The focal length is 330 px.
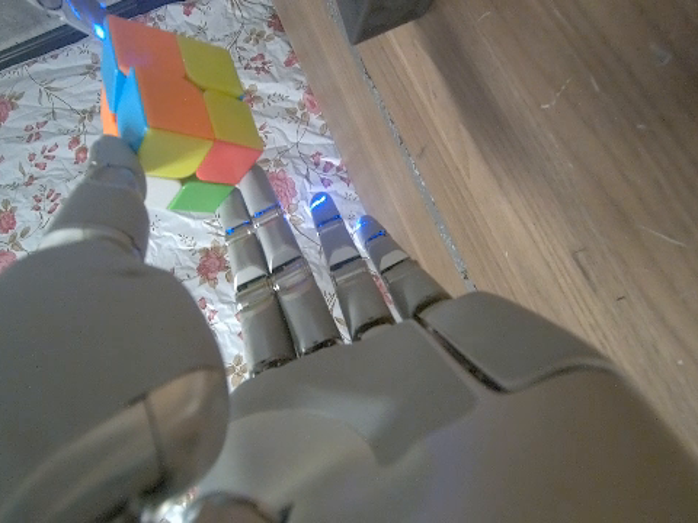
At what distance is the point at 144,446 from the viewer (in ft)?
0.117

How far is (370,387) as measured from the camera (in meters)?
0.067

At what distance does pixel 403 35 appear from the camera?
0.866 ft

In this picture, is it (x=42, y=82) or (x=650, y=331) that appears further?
(x=42, y=82)

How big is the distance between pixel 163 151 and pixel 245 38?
71.0 cm

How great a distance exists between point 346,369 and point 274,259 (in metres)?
0.070

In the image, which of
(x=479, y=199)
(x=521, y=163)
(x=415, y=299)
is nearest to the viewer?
(x=415, y=299)

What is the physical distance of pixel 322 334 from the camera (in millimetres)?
110

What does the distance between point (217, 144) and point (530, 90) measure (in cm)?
15.6

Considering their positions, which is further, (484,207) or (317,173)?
(317,173)

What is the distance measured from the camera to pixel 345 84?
0.438 meters

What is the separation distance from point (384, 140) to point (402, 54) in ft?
0.362

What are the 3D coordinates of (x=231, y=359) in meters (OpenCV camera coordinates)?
(-0.199, 0.152, 0.526)

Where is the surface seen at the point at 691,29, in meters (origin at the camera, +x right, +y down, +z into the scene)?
(0.104, -0.065, 0.114)

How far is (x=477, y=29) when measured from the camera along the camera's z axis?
0.192 meters

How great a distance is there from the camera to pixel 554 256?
0.205 m

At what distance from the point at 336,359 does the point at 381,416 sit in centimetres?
1.8

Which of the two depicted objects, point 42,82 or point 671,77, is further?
point 42,82

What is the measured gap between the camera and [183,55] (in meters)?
0.121

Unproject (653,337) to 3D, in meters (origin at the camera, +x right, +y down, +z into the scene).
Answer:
(0.139, 0.033, 0.167)

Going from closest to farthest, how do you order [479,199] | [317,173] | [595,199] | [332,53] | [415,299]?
[415,299]
[595,199]
[479,199]
[332,53]
[317,173]

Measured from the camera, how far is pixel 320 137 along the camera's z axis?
0.631m

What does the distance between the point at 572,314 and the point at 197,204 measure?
8.59 inches
